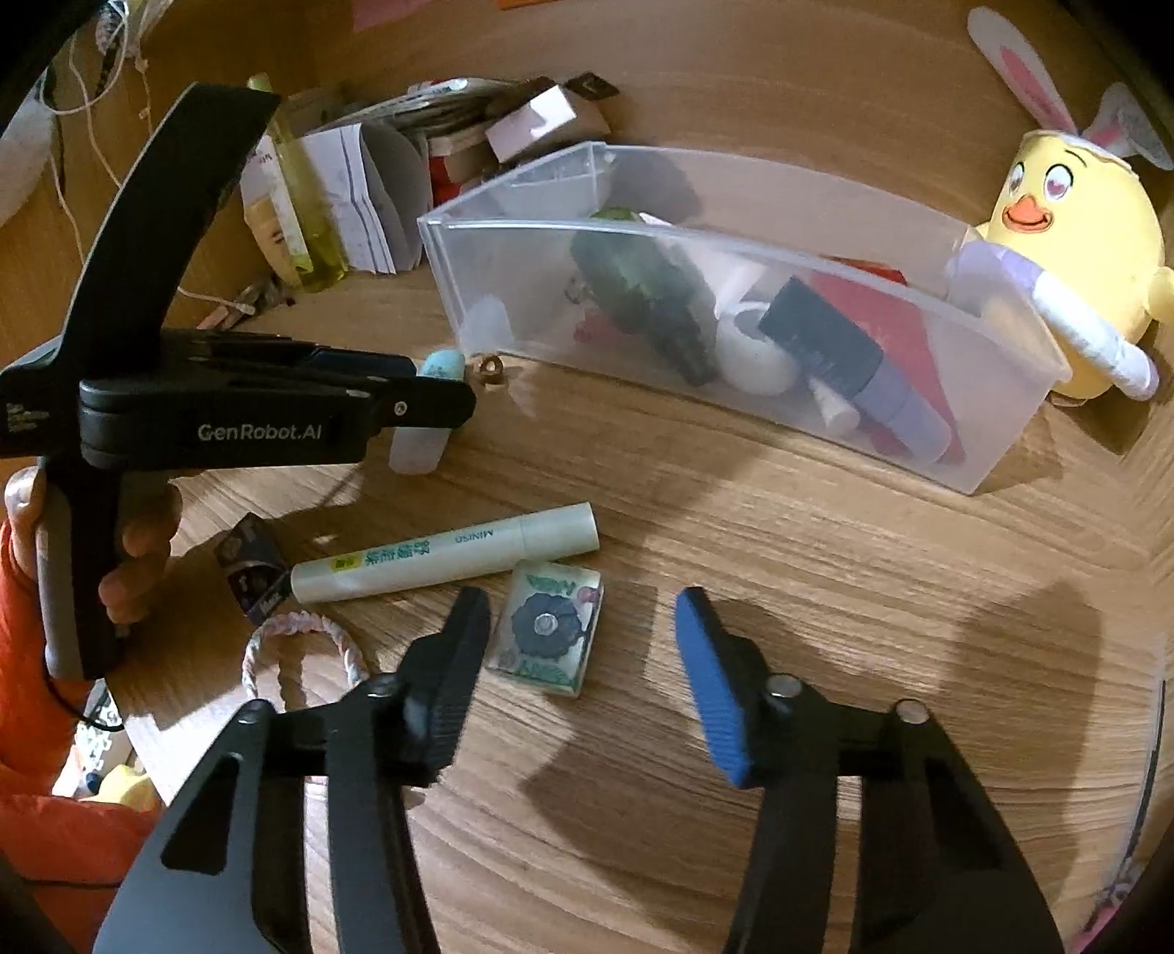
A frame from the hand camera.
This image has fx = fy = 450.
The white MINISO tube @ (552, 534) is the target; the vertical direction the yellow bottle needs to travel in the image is down.
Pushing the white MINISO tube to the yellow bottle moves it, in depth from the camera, farther
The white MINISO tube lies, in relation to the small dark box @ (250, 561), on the right side of it in the image.
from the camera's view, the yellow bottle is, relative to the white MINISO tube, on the left.
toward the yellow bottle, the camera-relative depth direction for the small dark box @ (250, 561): farther
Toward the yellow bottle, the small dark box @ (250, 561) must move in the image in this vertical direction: up.
